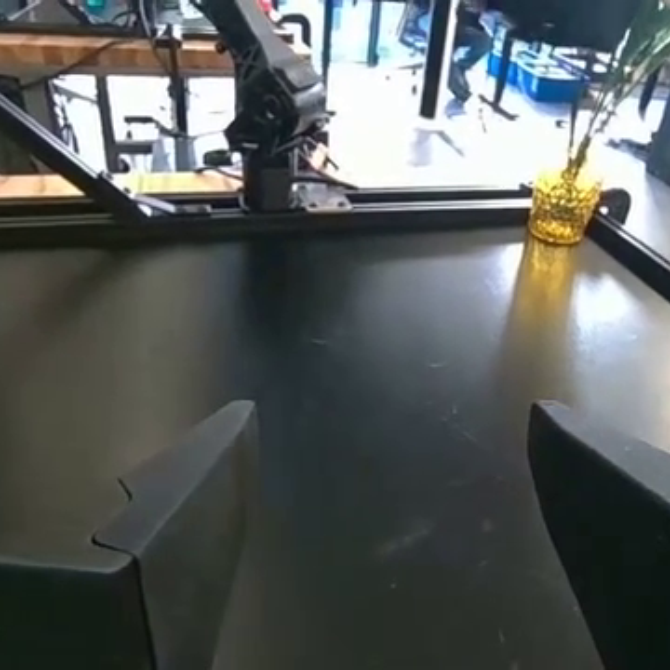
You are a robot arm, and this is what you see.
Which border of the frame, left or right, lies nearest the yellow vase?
Right.
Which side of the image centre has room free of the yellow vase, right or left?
Left.
